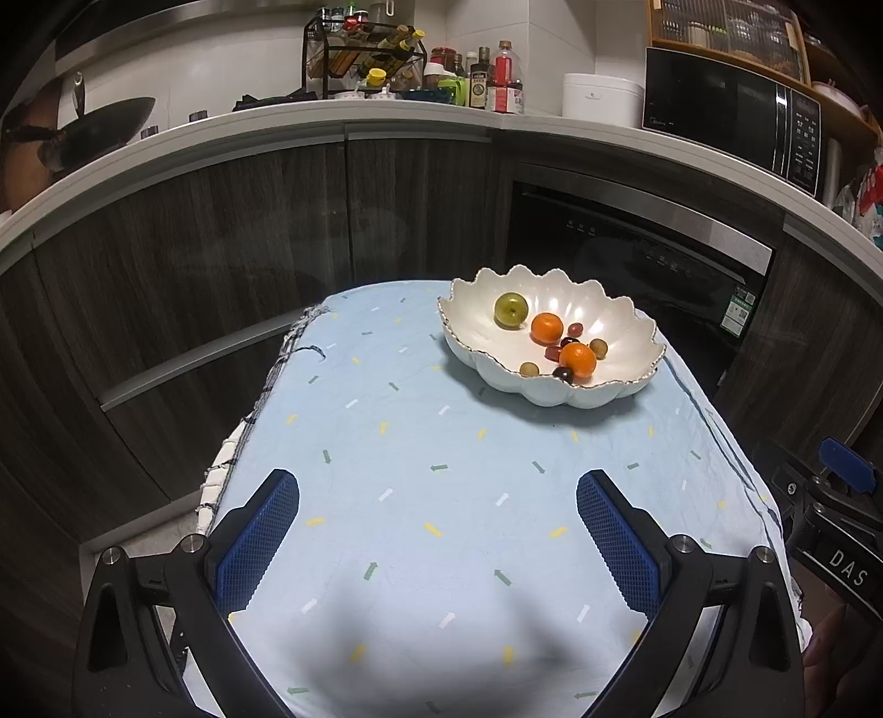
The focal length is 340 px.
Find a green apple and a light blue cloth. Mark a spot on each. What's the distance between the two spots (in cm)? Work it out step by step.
Green apple: pixel (510, 310), depth: about 45.2 cm
Light blue cloth: pixel (436, 574), depth: about 21.5 cm
Gap across the image: about 25.4 cm
Depth gap = 45.2 - 21.5 = 23.7 cm
Total distance = sqrt(gap across the image^2 + depth gap^2) = sqrt(25.4^2 + 23.7^2) = 34.7 cm
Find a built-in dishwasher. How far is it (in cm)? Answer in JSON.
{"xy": [691, 270], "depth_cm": 45.9}
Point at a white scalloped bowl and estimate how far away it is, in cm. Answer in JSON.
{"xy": [636, 347], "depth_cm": 39.2}
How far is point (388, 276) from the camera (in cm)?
70.3
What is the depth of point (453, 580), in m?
0.211
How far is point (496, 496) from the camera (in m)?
0.271
